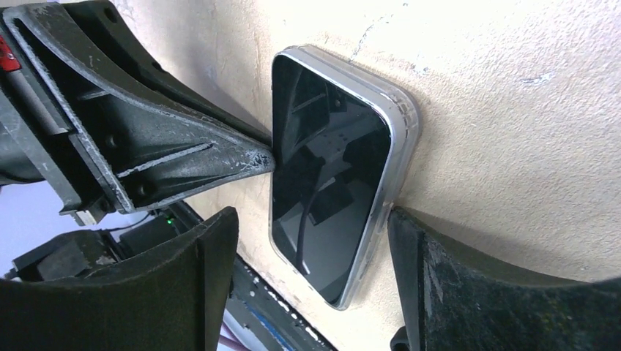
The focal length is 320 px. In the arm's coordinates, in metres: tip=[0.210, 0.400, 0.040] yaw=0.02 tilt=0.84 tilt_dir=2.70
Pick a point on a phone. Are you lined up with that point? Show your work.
Phone: at (346, 116)
Spot straight below the gripper: (330, 202)
Gap right in the image ≈ 0.009 m
Gap up in the image ≈ 0.047 m
Image right, in the arm's axes = (cos(yaw), sin(yaw)) = (cos(0.02), sin(0.02)) = (1.000, 0.020)
Image up, in the arm's axes = (-sin(yaw), cos(yaw)) = (-0.020, 1.000)
Move = gap right * image right + gap up * image up = 0.009 * (1.000, 0.020) + 0.047 * (-0.020, 1.000) = (0.008, 0.047) m
Target = tip + move = (0.210, 0.400) + (0.008, 0.047) = (0.218, 0.447) m
Length of the move = sqrt(0.008^2 + 0.047^2) = 0.048 m
Lined up (within 0.02 m)? 0.048 >= 0.02, so no
